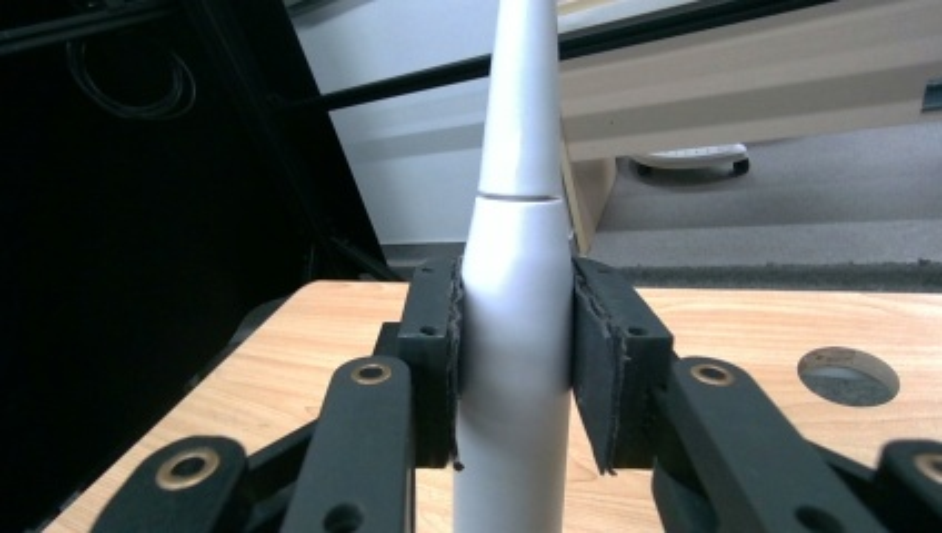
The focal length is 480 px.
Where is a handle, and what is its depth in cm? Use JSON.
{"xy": [516, 334], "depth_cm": 9.0}
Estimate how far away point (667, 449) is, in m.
0.07
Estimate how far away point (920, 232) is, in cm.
118.3
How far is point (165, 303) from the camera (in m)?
1.17
